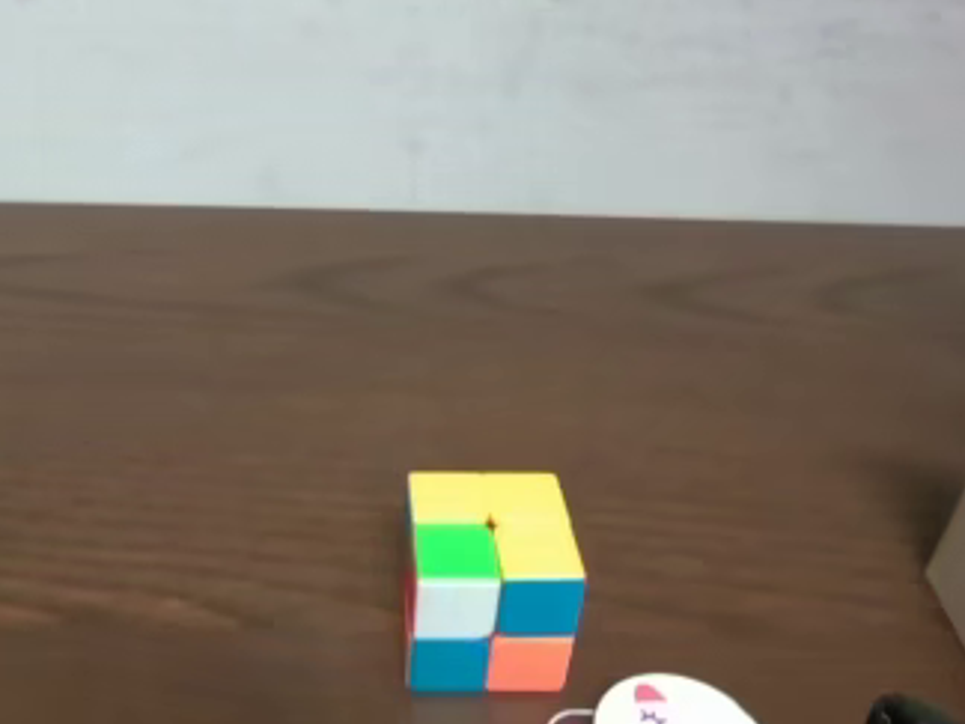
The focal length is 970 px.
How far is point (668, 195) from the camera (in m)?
0.61
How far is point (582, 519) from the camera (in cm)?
37.7
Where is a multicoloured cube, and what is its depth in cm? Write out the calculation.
Position in the image: (498, 582)
Edge pixels: (494, 475), (494, 689)
Size in pixels = 689 - 475 = 214 px
True size: about 6.7 cm
Depth = focal length * true size / size in pixels = 970 * 6.7 / 214 = 30.4 cm
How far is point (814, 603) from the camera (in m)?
0.34
